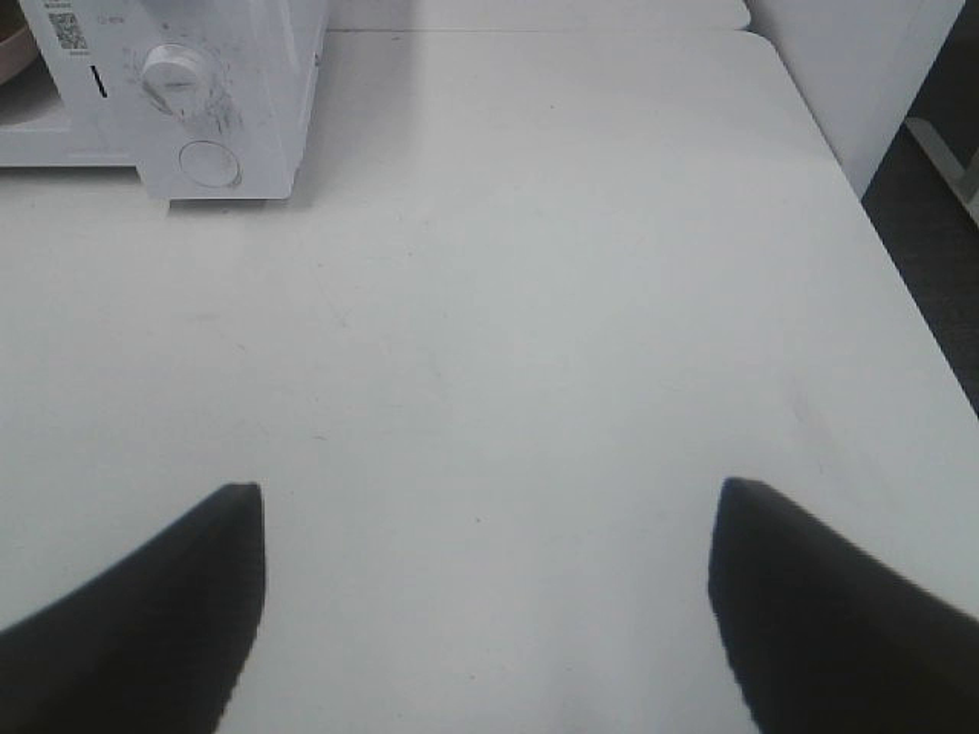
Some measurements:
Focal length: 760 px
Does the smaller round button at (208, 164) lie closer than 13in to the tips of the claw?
No
